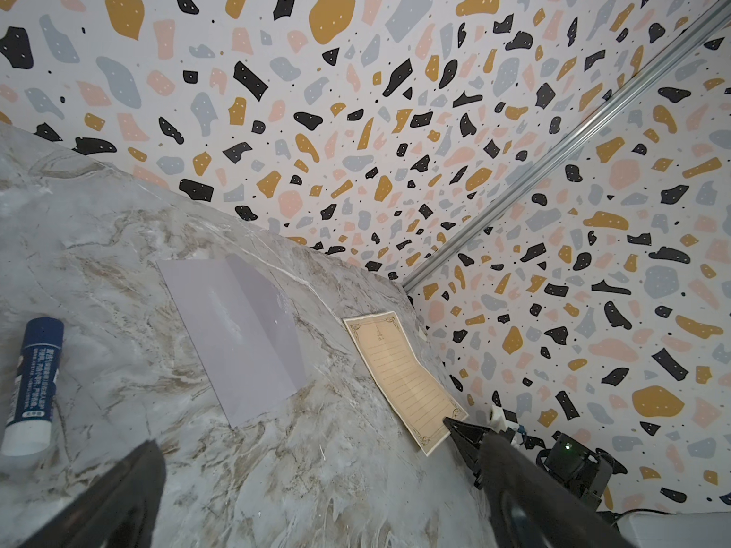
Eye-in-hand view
(1) For the blue-and-white glue stick, what's the left/right correction for the gripper? Reply in plain English.
Solution: That's 8.5 inches to the left.
(2) How far must the end effector move forward until its tips are level with the blue-and-white glue stick? Reply in plain English.
Solution: About 4.7 inches.
